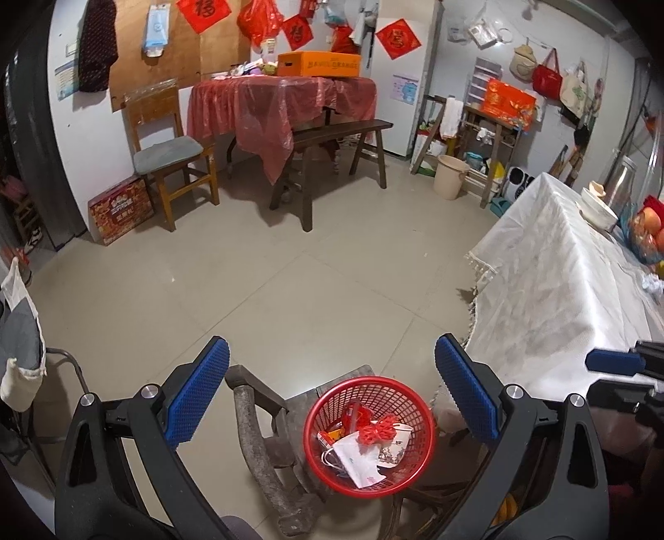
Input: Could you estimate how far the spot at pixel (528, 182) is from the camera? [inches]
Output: about 68in
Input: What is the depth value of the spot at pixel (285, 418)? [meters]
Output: about 0.45m
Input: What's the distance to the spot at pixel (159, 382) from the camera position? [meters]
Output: about 0.68m
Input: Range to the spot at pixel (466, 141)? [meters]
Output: about 1.74m
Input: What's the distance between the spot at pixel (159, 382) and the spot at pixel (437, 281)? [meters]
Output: about 1.26m
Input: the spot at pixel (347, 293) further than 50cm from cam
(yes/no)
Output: yes
